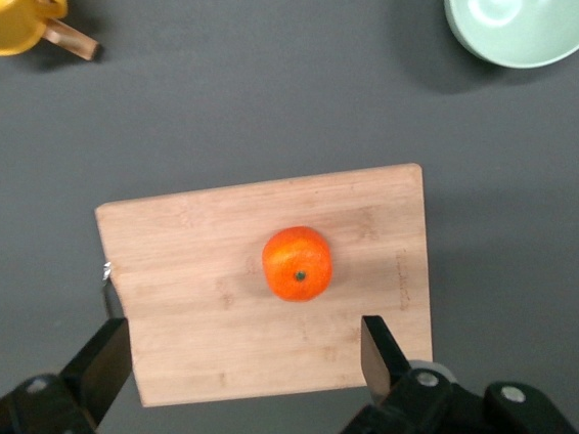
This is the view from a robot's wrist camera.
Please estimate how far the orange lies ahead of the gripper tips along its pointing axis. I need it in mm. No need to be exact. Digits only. 188
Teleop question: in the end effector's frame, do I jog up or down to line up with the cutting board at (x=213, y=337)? down
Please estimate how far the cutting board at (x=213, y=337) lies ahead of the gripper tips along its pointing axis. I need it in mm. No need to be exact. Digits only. 256
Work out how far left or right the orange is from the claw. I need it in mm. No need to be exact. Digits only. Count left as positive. -32
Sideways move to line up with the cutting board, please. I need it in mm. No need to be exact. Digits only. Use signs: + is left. +54
